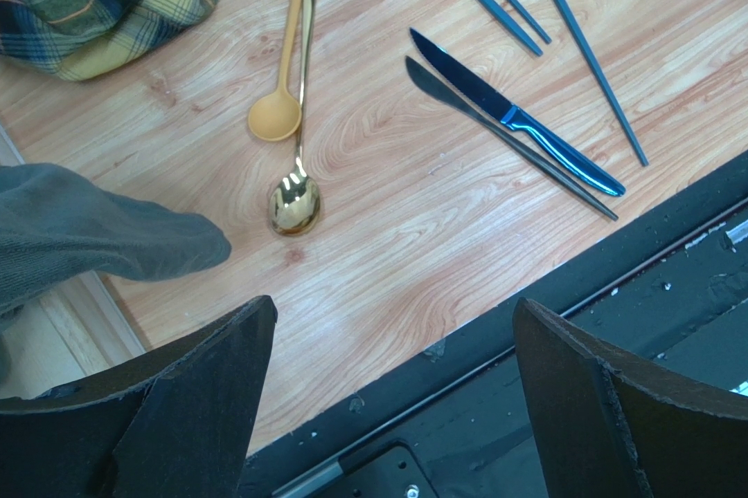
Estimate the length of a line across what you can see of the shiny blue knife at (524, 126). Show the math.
Physical size: about 20.4 cm
Edge pixels: (415, 43), (617, 196)
Apparent size = sqrt((617 - 415)^2 + (196 - 43)^2) = 253 px
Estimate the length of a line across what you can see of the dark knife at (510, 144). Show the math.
Physical size: about 19.9 cm
Edge pixels: (406, 66), (602, 213)
Apparent size = sqrt((602 - 406)^2 + (213 - 66)^2) = 245 px
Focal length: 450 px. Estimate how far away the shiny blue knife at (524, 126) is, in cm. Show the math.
Depth = focal length * physical size / apparent size = 450 * 20.4 / 253 = 36.3 cm
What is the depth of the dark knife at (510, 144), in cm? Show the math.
Depth = focal length * physical size / apparent size = 450 * 19.9 / 245 = 36.6 cm
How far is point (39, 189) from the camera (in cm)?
19.1
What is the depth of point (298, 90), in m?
0.360
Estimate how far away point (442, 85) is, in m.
0.362
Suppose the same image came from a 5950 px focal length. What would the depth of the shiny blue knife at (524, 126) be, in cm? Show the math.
Depth = focal length * physical size / apparent size = 5950 * 20.4 / 253 = 479.8 cm
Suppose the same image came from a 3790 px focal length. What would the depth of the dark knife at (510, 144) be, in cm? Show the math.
Depth = focal length * physical size / apparent size = 3790 * 19.9 / 245 = 307.8 cm
